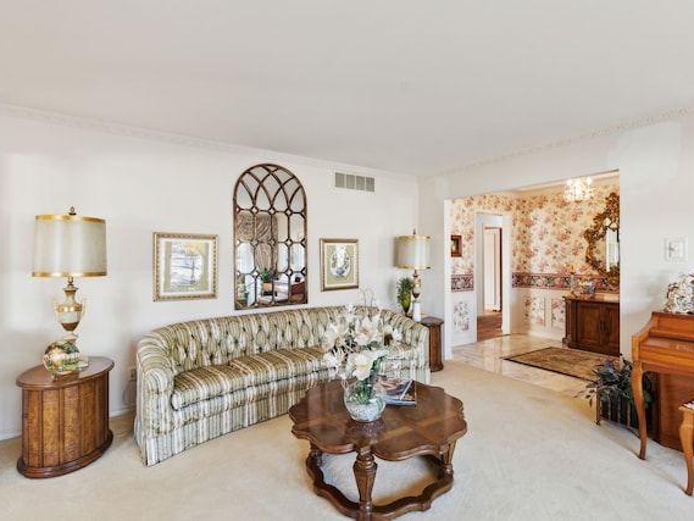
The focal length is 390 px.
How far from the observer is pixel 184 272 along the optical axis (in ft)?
12.4

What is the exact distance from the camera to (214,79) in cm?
258

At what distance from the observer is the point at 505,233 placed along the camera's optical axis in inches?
267

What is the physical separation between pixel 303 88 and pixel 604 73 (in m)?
1.95

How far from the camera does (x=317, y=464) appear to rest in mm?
2540

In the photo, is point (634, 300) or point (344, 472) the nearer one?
point (344, 472)

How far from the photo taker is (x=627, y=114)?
3.11 metres

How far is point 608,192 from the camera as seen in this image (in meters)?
5.85

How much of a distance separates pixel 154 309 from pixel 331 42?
279 centimetres

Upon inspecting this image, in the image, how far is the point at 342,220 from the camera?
16.0 feet

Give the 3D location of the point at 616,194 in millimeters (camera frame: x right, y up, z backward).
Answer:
(3994, 975, -5711)

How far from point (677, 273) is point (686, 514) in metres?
1.77

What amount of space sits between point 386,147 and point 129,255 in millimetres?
2651

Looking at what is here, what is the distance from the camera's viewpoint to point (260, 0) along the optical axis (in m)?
1.79

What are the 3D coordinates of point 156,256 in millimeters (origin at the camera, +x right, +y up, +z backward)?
(-1739, 33, -3628)

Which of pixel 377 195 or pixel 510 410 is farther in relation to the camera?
pixel 377 195

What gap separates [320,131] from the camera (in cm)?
358

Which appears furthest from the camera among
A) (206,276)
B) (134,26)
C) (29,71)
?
(206,276)

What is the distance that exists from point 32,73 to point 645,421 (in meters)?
4.73

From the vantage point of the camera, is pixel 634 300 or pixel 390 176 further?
pixel 390 176

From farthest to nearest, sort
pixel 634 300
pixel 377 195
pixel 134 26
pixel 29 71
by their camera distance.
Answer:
pixel 377 195, pixel 634 300, pixel 29 71, pixel 134 26

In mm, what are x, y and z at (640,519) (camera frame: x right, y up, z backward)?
(1555, -1367, -2036)

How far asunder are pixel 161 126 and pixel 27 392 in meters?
2.25
